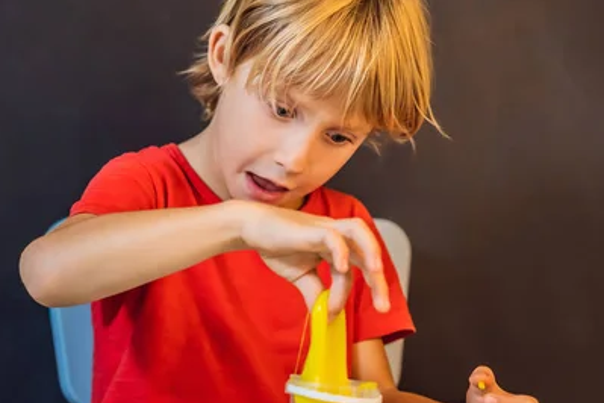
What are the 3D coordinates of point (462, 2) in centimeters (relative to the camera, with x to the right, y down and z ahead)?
(26, -32, 169)

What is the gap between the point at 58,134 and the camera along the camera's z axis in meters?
1.59

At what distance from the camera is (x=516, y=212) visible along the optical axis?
170 cm

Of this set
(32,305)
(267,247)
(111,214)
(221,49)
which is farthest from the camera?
(32,305)

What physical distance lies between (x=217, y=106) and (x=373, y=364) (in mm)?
372

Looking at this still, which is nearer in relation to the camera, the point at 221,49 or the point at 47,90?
the point at 221,49

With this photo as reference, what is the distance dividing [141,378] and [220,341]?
0.34 ft

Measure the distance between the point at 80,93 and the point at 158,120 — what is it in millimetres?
122

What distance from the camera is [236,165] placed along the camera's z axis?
1.15 meters

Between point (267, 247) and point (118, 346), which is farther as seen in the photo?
point (118, 346)

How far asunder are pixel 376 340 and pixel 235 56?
0.40 m

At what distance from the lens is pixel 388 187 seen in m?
1.68

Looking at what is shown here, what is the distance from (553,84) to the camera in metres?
1.70

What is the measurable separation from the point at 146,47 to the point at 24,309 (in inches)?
17.2

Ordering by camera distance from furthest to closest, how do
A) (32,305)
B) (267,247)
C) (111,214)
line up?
(32,305) → (111,214) → (267,247)

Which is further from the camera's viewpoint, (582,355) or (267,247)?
(582,355)

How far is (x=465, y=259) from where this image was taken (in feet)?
5.55

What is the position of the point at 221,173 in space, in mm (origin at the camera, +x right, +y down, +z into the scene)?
(-97, -34, 1276)

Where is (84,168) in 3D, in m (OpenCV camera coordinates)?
(-0.33, -0.05, 1.59)

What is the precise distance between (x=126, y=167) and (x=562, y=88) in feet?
2.61

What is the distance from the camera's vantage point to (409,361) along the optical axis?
1.68m

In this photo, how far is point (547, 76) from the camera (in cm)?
170

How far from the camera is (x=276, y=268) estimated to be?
34.6 inches
